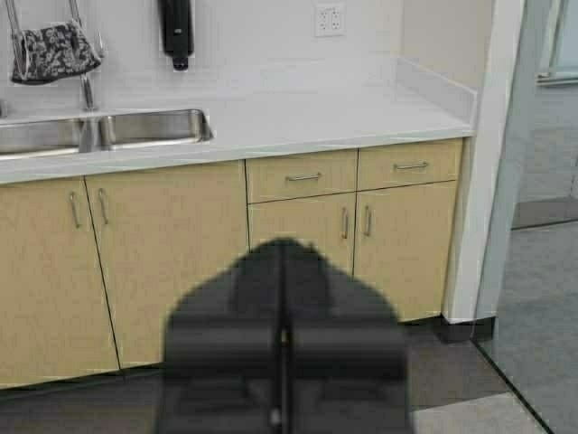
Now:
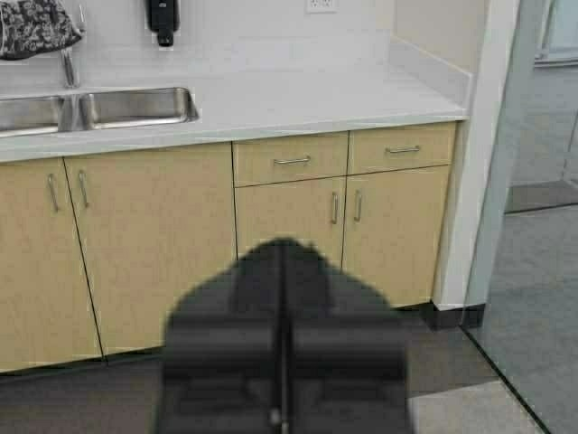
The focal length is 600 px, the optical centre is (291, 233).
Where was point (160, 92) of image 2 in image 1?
[175, 114]
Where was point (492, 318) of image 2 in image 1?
[502, 332]
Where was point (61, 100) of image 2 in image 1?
[81, 123]
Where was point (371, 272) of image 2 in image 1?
[382, 286]
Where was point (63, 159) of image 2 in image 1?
[84, 178]
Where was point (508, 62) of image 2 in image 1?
[511, 81]
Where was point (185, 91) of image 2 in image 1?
[200, 113]
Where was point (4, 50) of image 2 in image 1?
[28, 75]
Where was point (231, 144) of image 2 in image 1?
[245, 162]
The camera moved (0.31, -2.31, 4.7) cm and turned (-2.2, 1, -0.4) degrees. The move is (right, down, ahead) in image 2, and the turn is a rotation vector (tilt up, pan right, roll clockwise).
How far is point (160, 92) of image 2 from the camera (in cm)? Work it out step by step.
Match in image 1: (175, 114)
Lens distortion: small
With the camera's turn undone = (175, 114) rotated by (2.2, -1, 0.4) degrees = (164, 89)
Shift in x = 164 − 160 = 4 px, too small to triangulate
Estimated depth ≈ 185.6 cm
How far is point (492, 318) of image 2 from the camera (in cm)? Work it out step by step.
Match in image 1: (502, 332)
Lens distortion: small
With the camera's turn undone = (502, 332) rotated by (2.2, -1, 0.4) degrees = (489, 309)
Shift in y = 309 − 318 = -9 px, too small to triangulate
Estimated depth ≈ 205.4 cm
